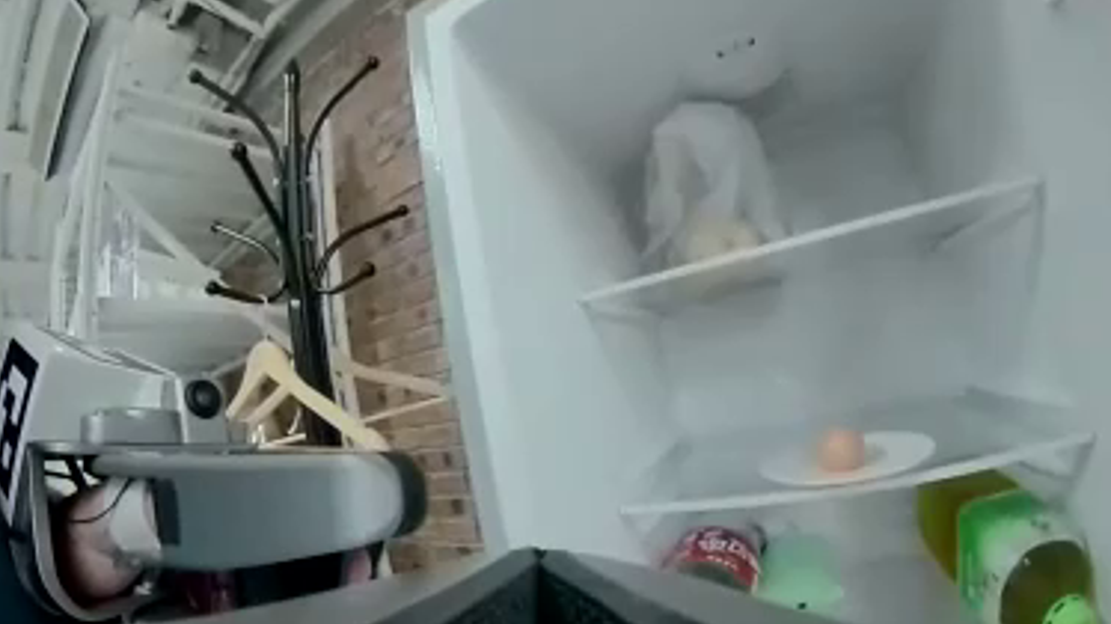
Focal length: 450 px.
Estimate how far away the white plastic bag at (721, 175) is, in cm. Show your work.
Real span ~ 13.3 cm
Edge pixels: (644, 192), (763, 166)
Span in the image = sqrt((763 - 644)**2 + (192 - 166)**2) = 122 px
Distance = focal length * real span / span in the image = 450 * 13.3 / 122 = 49.1 cm
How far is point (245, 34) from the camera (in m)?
1.34
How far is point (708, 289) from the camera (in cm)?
53.8
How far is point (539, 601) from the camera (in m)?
0.10
